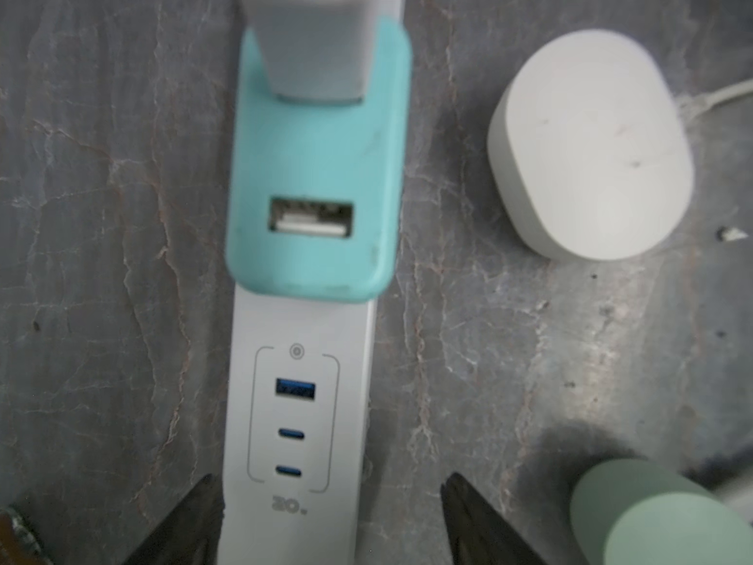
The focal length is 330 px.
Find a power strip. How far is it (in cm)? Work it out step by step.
Position in the image: (300, 344)
Endpoints: (225, 433), (364, 444)
Apparent size = sqrt((364 - 225)**2 + (444 - 433)**2) = 139 px
Actual size ~ 4.3 cm
Distance from the camera = focal length * actual size / apparent size = 330 * 4.3 / 139 = 10.2 cm
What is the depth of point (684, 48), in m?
0.103
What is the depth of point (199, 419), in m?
0.138
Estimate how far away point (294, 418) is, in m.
0.098
